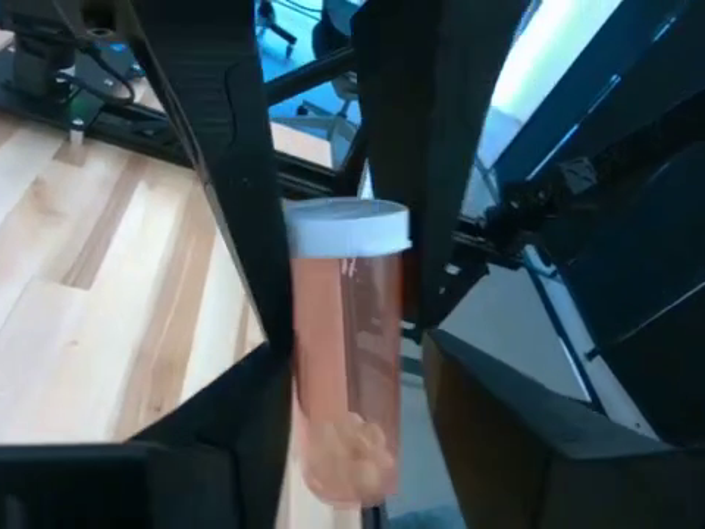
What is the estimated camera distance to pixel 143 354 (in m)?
0.353

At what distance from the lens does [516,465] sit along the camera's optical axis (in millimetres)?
68

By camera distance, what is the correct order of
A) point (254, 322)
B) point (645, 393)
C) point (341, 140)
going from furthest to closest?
point (341, 140) → point (645, 393) → point (254, 322)

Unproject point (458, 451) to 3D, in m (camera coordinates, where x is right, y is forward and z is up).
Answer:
(0.019, 0.088, -0.034)

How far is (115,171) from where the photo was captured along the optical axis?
19.17 inches

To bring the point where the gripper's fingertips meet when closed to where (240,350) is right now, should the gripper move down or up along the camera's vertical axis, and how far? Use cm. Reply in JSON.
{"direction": "down", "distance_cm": 5.3}

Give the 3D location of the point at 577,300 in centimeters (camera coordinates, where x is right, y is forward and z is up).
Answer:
(110.1, 242.4, -17.7)

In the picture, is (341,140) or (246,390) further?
(341,140)

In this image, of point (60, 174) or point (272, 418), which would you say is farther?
point (60, 174)

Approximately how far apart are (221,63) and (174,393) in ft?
1.049

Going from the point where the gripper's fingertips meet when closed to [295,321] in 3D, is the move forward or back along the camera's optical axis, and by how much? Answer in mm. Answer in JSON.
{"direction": "back", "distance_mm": 23}

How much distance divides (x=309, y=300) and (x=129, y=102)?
22.34 inches

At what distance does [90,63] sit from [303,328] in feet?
1.939

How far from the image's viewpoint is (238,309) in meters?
0.427

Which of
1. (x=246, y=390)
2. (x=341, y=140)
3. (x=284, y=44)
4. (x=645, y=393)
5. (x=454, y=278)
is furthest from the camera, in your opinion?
(x=284, y=44)

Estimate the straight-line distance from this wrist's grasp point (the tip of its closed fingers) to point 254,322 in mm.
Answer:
328

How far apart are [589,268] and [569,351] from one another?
1.558 feet

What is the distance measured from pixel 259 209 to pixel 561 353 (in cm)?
229.2

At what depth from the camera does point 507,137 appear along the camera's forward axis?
3644 mm

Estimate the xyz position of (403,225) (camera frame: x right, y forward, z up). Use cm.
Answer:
(0.9, 9.0, 0.7)

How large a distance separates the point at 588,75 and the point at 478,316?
1482 mm

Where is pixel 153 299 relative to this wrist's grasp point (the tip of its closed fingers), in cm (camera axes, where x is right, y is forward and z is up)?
(-17.2, 28.4, -0.9)

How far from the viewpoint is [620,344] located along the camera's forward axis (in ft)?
7.069

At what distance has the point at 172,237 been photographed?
455 millimetres

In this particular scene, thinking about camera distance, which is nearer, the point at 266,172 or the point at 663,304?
the point at 266,172

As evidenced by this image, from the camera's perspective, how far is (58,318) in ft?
1.125

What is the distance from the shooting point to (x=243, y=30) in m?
0.071
